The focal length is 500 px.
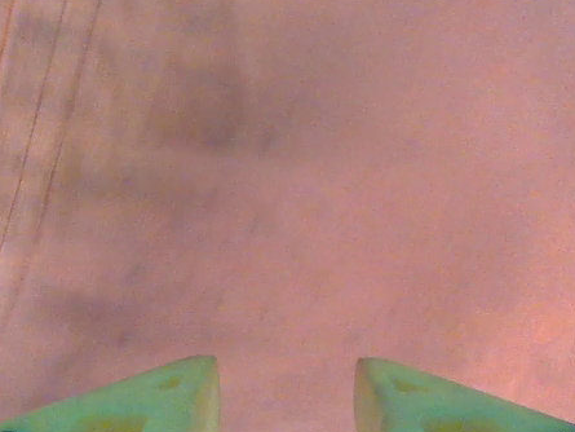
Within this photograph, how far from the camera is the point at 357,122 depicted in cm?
13.5

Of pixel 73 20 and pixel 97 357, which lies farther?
pixel 97 357

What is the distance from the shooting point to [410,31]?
0.438 ft

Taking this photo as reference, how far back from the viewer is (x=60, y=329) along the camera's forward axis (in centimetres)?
12.4

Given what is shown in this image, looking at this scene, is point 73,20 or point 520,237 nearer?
point 73,20

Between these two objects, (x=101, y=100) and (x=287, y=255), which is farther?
(x=287, y=255)

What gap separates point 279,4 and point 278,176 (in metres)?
0.043

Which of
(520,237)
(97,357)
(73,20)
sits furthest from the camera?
(520,237)

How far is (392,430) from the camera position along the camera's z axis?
6.6cm

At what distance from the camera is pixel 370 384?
0.079 metres

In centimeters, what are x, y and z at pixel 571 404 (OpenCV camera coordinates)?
(11.0, 7.3, 19.7)

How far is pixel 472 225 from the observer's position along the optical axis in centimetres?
15.8

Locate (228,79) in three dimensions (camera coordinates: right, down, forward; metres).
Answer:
(-0.014, -0.033, 0.121)

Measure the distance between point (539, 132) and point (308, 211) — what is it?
79mm

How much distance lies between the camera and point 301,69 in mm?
126

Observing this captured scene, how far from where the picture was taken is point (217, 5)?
116 millimetres

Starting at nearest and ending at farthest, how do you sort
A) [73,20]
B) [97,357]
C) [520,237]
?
[73,20]
[97,357]
[520,237]

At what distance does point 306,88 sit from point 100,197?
58 millimetres

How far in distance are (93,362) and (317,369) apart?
64 mm

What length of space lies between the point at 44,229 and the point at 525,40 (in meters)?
0.141

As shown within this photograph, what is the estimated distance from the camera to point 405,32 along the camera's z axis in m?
0.133

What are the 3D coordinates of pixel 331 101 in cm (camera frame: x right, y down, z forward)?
(1.1, -3.0, 13.1)

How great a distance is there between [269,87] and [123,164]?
4.0cm
